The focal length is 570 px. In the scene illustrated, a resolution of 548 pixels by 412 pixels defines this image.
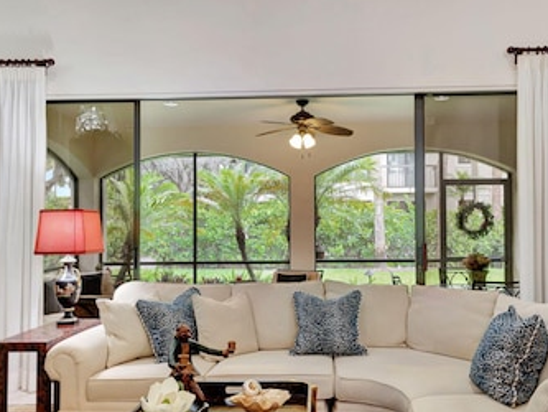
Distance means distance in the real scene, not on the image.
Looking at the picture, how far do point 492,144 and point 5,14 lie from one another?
3.87 m

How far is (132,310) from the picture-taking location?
11.5 ft

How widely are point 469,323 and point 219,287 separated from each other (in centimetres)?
163

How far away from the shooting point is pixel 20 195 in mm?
4320

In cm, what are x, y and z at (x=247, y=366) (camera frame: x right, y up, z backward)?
(-15, -92, -326)

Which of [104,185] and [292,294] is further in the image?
[104,185]

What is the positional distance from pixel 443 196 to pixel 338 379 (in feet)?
6.78

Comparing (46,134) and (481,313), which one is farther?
(46,134)

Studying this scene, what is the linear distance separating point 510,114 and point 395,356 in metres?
2.10

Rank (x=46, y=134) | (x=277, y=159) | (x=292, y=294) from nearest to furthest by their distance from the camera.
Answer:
(x=292, y=294)
(x=46, y=134)
(x=277, y=159)

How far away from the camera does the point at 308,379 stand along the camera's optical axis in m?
3.12

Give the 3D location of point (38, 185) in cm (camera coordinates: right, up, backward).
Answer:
(-175, 15, -434)

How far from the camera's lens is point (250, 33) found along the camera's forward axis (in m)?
4.28

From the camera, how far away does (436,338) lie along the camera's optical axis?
3.51m

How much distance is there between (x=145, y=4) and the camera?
4360 millimetres

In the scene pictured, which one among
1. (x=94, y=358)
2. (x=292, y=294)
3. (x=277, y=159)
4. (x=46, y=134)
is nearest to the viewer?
(x=94, y=358)

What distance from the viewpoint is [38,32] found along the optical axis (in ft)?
14.6

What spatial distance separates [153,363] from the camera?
333 cm

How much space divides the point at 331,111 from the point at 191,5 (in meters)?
3.02

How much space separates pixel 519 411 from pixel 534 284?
173cm

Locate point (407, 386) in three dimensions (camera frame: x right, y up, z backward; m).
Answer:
(0.68, -0.92, -2.88)

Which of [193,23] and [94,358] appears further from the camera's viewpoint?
[193,23]

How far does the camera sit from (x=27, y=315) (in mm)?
4308
